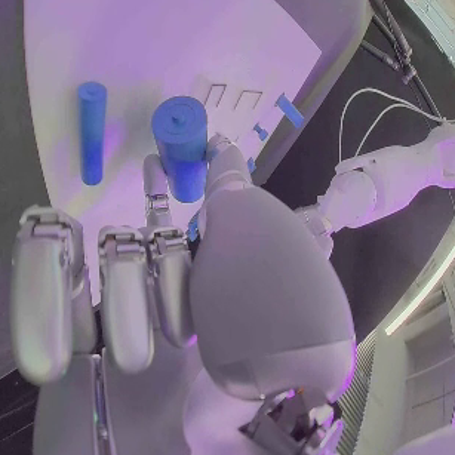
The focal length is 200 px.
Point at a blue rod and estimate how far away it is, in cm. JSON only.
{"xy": [92, 129], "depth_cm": 8.5}
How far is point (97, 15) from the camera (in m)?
0.065
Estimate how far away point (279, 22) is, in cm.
15.1
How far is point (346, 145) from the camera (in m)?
0.637
